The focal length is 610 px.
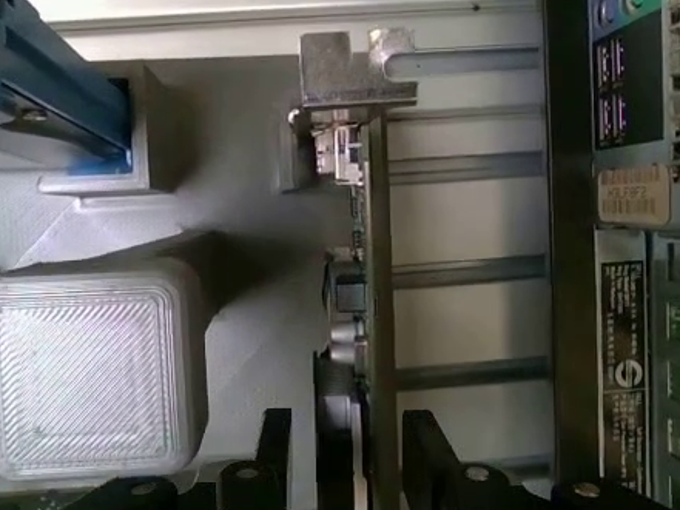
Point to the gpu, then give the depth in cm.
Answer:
[378, 313], 14.5 cm

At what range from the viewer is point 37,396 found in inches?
3.04

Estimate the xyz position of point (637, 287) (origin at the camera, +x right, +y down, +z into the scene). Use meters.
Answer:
(0.105, 0.011, 0.220)

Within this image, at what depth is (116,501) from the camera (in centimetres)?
9.4

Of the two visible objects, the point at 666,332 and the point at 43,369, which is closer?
the point at 43,369

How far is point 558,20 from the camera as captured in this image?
210 mm

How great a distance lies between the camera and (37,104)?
0.376ft

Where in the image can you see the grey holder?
(162, 136)

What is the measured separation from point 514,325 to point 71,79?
0.177m

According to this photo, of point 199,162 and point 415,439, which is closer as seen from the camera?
point 415,439

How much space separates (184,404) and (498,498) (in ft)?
0.179

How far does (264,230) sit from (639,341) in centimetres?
13.9

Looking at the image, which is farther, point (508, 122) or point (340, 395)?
point (508, 122)

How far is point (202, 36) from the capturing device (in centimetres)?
21.7

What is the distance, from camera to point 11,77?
0.099 m

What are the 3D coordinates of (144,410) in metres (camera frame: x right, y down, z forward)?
(-0.026, 0.021, 0.079)

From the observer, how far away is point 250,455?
0.726 ft

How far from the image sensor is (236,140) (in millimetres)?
215

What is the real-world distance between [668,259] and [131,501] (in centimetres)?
19.0
